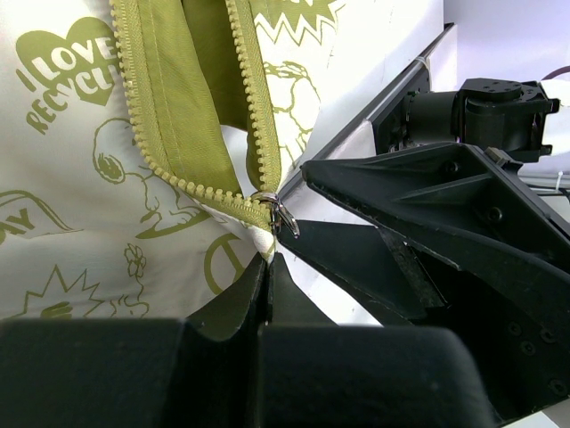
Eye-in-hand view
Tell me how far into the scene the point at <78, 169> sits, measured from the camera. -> 14.5 cm.
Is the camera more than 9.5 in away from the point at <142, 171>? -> No.
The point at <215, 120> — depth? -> 14.6 cm.
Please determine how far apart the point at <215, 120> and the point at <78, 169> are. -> 6.1 cm.
